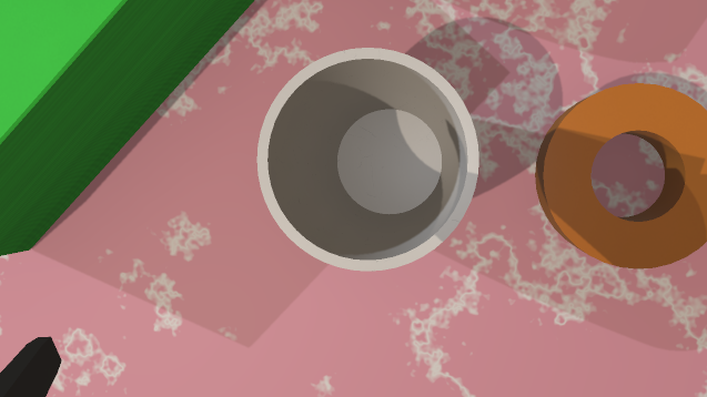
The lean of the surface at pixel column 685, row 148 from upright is 89°.
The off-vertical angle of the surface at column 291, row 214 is 2°.
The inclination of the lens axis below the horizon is 80°.
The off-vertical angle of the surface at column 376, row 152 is 90°.
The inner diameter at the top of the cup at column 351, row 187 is 5.6 centimetres.
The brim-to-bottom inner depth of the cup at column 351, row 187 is 6.5 centimetres.
